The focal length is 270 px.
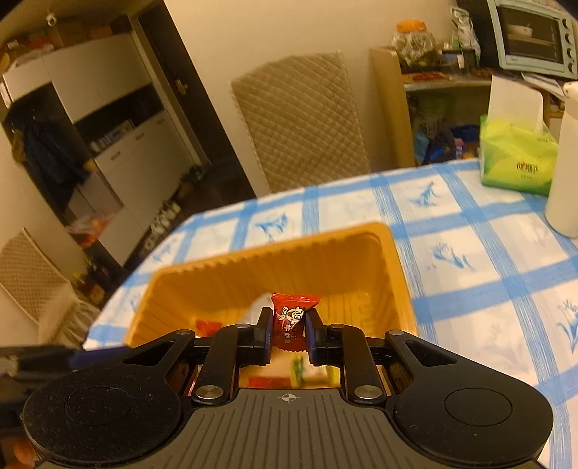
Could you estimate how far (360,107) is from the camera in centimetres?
102.2

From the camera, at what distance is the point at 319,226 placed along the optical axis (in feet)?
1.212

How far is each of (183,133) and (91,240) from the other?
162.7 cm

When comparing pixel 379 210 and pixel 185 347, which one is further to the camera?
pixel 379 210

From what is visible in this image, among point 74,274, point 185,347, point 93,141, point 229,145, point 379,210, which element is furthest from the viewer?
point 229,145

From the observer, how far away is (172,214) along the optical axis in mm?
2312

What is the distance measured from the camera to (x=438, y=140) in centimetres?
84.8

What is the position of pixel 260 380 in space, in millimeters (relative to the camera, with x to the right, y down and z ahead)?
(-24, 113, 213)

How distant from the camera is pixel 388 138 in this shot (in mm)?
1071

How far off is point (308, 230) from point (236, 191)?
2.070m

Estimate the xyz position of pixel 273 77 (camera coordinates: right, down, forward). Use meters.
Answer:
(-0.054, -0.618, 0.828)

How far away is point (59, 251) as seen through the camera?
60.38 inches

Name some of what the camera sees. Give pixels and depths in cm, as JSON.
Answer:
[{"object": "red candy", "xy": [290, 317], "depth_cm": 13.3}, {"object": "chair", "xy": [303, 118], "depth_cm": 91.3}]

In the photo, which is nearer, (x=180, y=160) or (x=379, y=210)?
(x=379, y=210)

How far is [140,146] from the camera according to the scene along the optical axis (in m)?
2.115

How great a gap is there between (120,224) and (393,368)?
7.574ft

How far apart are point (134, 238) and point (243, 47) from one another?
5.780 feet

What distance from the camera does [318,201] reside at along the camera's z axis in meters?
0.412
